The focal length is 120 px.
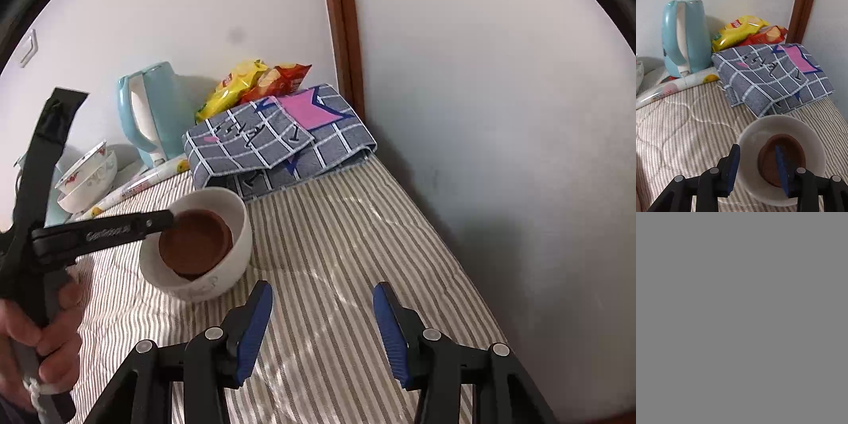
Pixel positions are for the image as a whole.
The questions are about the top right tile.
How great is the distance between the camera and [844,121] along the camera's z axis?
0.762ft

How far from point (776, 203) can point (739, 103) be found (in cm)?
18.8

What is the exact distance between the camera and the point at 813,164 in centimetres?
13.1

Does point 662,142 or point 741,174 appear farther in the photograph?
point 662,142

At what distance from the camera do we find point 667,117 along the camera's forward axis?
230mm

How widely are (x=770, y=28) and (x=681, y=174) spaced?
40.7cm

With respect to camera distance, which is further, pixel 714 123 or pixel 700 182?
pixel 714 123

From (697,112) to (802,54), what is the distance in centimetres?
30.1

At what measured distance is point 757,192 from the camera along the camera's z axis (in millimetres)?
108

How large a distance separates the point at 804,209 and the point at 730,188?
50 millimetres

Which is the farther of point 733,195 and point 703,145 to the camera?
point 703,145

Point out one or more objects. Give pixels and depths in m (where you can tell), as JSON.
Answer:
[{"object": "striped beige quilted tabletop", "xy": [684, 130], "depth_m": 0.214}, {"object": "white ceramic bowl", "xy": [751, 149], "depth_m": 0.151}, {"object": "small brown saucer-like dish", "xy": [769, 157]}]

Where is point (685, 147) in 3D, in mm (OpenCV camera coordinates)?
(-103, 71, 192)

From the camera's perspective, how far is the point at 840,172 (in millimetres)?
153

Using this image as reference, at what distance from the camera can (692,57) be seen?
26.5 cm

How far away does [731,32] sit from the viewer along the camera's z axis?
0.311 meters

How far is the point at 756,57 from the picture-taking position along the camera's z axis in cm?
25.9

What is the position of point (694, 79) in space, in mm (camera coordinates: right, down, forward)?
(-114, -64, 267)
